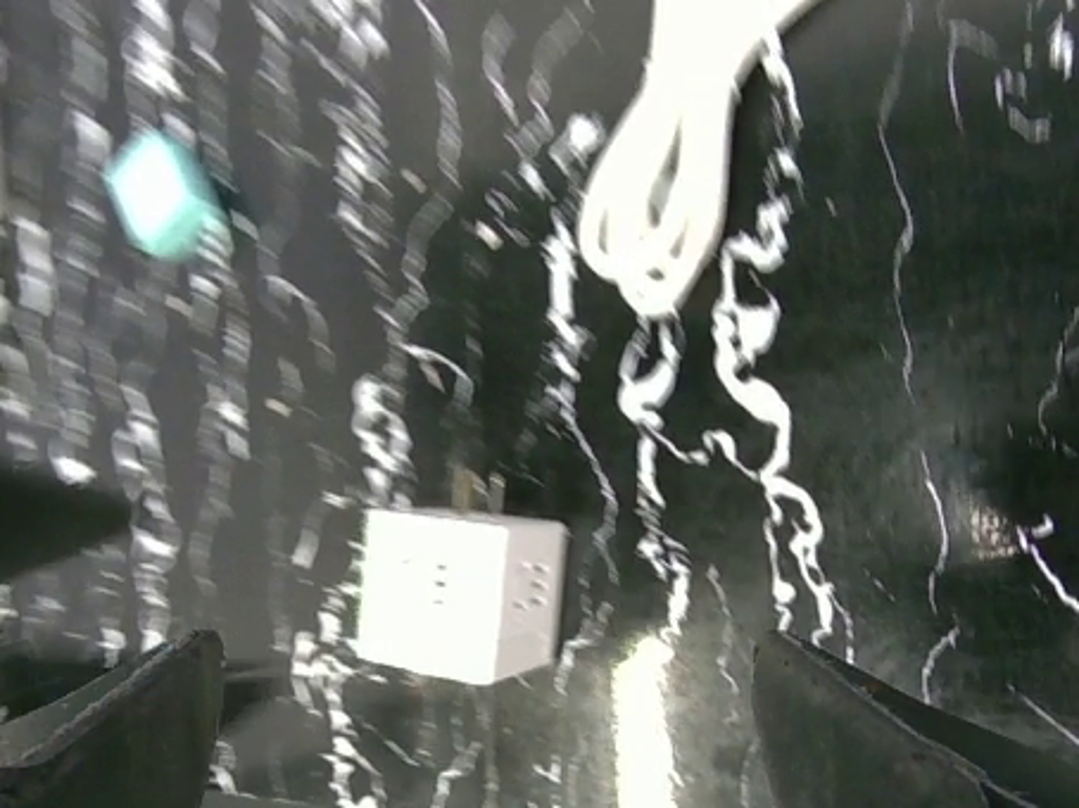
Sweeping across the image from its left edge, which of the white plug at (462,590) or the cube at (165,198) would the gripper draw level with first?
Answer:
the cube
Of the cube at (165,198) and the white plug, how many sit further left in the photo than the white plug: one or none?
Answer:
one
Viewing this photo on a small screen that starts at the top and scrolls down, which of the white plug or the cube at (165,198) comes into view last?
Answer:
the white plug
